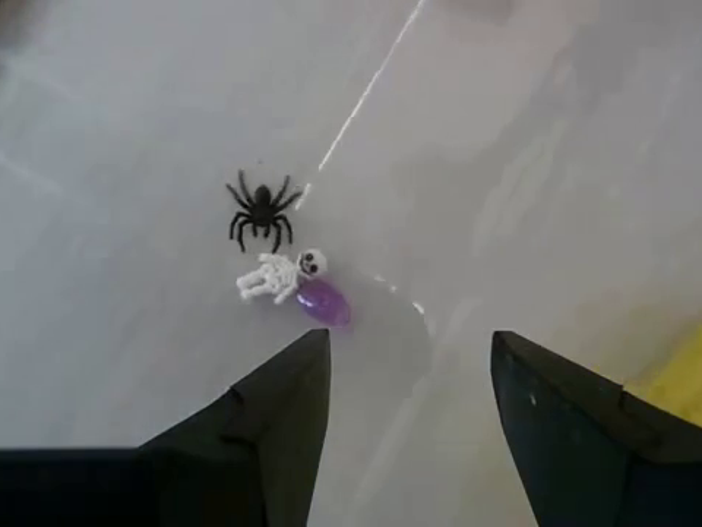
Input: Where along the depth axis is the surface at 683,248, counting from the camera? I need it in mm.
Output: 214mm
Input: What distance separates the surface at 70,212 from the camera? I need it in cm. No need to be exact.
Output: 18cm
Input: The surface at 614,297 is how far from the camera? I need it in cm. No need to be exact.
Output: 21cm
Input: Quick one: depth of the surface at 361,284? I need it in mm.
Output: 195mm
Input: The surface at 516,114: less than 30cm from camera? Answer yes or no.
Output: yes
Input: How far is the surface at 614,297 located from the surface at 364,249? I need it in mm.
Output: 116mm
